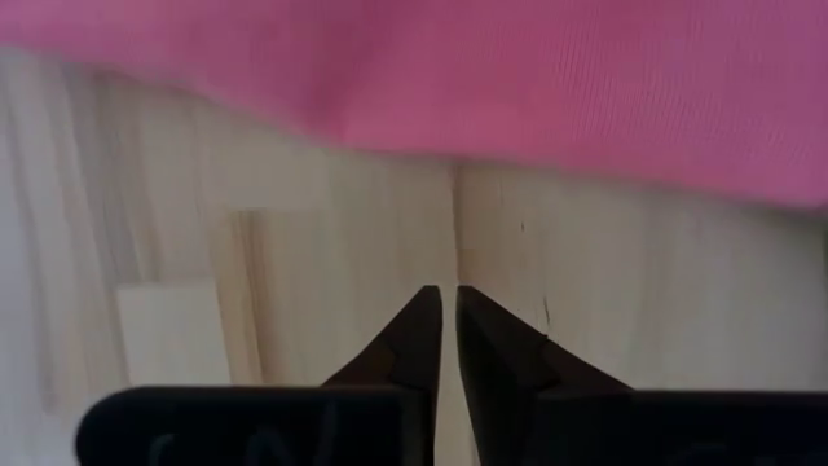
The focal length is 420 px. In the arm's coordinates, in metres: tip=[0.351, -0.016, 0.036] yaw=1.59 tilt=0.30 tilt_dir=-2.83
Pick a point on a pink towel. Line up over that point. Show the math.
Pink towel: pixel (663, 91)
Where the gripper would land: (456, 280)
Gap right in the image ≈ 0.063 m
Gap up in the image ≈ 0.062 m
Image right, in the arm's axes = (cos(yaw), sin(yaw)) = (cos(1.59), sin(1.59)) = (-0.019, 1.000)
Image up, in the arm's axes = (-sin(yaw), cos(yaw)) = (-1.000, -0.019)
Move = gap right × image right + gap up × image up = 0.063 × (-0.019, 1.000) + 0.062 × (-1.000, -0.019) = (-0.063, 0.062) m
Goal = tip + move = (0.351, -0.016) + (-0.063, 0.062) = (0.288, 0.046) m
Distance to move = √((-0.063)² + 0.062²) = 0.088 m
Lined up before the move (within 0.02 m)? 0.088 ≥ 0.02, so no
